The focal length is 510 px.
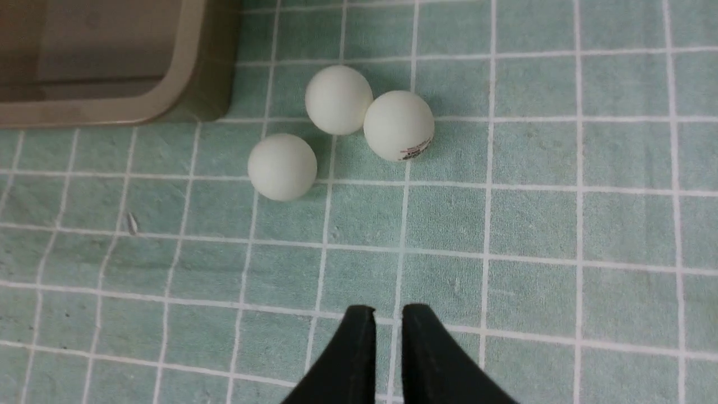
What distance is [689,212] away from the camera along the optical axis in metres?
0.273

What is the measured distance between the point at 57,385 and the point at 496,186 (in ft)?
1.050

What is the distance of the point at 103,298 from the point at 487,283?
0.846 feet

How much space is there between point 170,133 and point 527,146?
24.1 centimetres

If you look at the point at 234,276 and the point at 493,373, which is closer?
the point at 493,373

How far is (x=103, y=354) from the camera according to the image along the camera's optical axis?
34.2 centimetres

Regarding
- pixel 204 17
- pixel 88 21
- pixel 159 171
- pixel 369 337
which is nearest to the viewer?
pixel 369 337

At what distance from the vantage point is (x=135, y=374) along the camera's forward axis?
33.3cm

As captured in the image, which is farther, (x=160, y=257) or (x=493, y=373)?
(x=160, y=257)

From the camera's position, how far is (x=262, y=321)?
316 mm

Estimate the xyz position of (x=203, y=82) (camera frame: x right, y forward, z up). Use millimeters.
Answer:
(-98, 303, 76)

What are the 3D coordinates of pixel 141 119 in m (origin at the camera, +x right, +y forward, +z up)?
(-0.113, 0.254, 0.045)

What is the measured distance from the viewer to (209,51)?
305 millimetres

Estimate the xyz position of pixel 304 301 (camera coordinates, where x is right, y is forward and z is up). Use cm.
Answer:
(-4.0, 31.2, -5.5)

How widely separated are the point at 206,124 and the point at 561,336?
0.265 m

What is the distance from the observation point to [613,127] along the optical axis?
0.291m

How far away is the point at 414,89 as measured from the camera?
12.74 inches

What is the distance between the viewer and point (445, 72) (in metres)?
0.322

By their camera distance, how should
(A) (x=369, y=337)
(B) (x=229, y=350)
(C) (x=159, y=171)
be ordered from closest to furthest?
(A) (x=369, y=337) < (B) (x=229, y=350) < (C) (x=159, y=171)

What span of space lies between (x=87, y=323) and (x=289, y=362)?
0.152 metres

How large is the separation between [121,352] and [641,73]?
36.7 centimetres

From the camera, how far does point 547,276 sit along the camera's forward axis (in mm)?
283

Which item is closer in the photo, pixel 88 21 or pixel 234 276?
pixel 234 276
